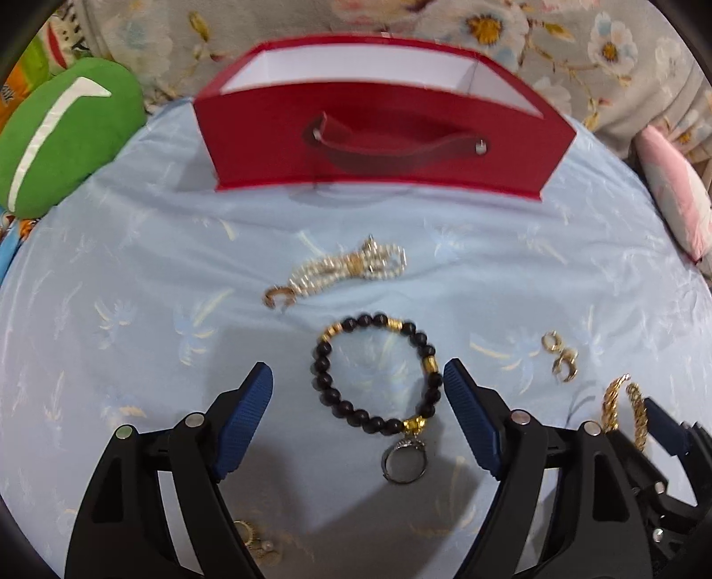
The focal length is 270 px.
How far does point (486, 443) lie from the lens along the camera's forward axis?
0.07 meters

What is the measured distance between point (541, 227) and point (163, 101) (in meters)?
0.64

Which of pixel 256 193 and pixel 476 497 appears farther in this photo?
pixel 256 193

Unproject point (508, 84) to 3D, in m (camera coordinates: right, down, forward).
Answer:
(0.192, -0.256, 0.233)

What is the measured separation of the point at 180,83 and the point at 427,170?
0.48m

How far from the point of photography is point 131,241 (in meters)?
0.17

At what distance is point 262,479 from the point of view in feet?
0.32

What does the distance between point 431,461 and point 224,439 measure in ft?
0.30

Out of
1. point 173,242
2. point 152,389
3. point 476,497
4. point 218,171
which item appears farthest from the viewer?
point 218,171

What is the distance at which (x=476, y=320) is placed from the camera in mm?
149

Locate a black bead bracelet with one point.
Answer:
(376, 369)

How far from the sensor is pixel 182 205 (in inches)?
7.79

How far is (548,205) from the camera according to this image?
0.751 feet

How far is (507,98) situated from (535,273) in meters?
0.25

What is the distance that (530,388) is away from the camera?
12.5 centimetres

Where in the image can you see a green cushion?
[62,133]

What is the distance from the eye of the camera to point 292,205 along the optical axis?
7.75 inches

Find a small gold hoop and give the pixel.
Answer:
[278, 297]

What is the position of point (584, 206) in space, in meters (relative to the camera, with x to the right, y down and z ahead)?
(0.289, -0.104, 0.245)

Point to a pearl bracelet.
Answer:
(351, 267)

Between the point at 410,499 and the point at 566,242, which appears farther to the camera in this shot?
the point at 566,242

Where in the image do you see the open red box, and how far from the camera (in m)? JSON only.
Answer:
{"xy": [378, 129], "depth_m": 0.177}
